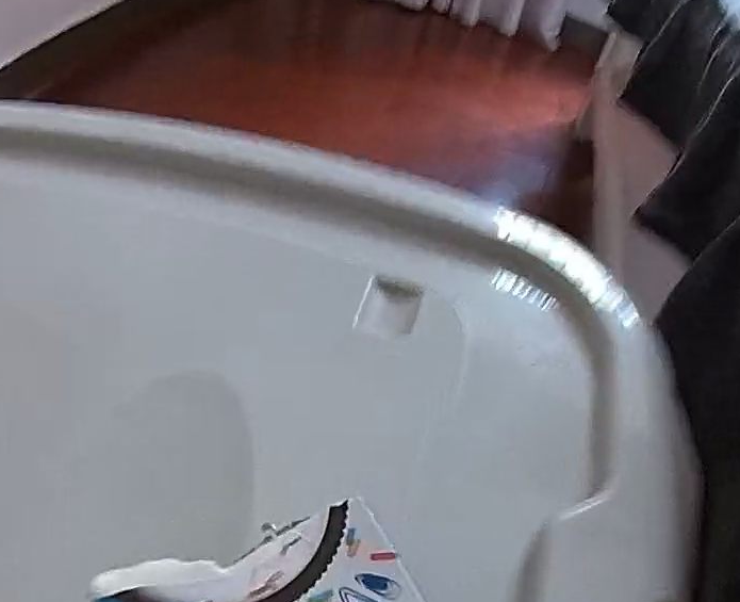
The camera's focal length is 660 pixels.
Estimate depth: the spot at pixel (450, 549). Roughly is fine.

That's 17 cm.

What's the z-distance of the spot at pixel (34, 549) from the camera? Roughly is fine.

15 cm from the camera.

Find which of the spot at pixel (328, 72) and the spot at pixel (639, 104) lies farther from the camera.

The spot at pixel (328, 72) is more distant.

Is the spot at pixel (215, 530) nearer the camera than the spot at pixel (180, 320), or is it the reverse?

The spot at pixel (215, 530), I think.

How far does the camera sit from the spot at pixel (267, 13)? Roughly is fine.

It's 155 cm away.

